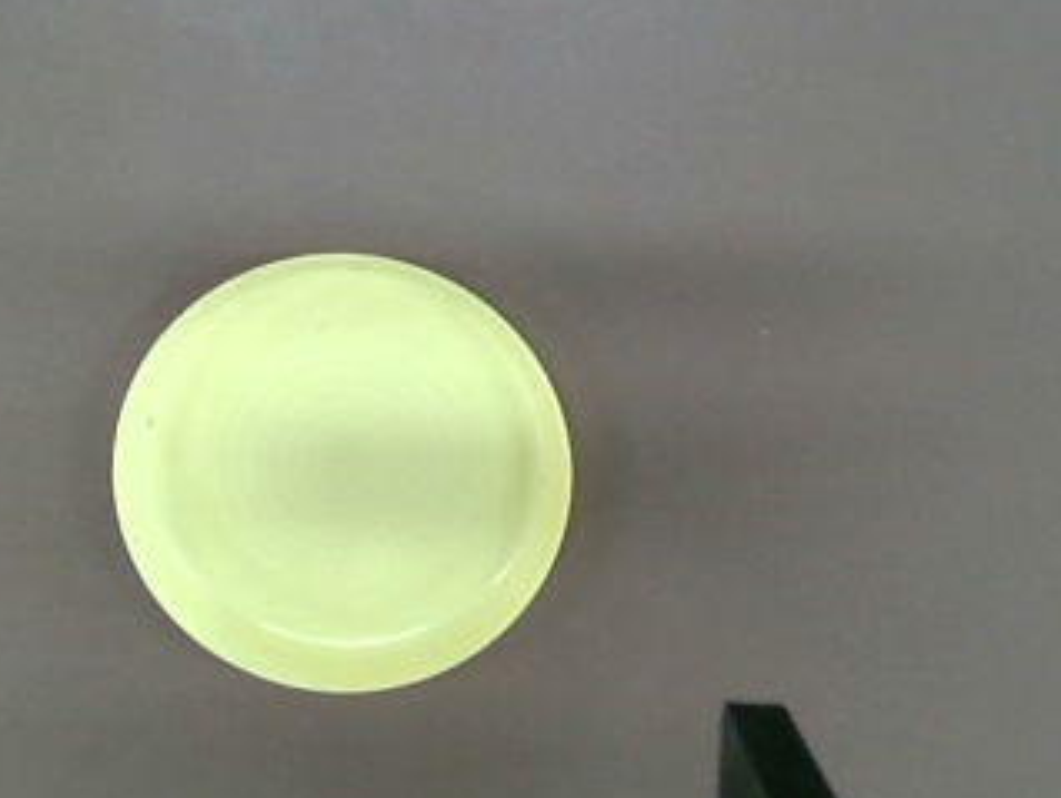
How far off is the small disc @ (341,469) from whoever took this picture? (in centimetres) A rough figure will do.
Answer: Estimated at 54 cm.
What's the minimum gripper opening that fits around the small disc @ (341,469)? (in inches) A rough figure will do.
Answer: 7 in
